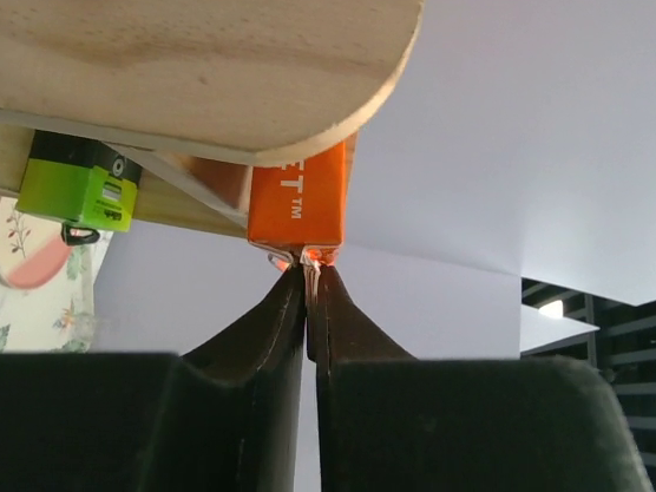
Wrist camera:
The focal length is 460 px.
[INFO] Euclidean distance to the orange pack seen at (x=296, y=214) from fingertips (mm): 29
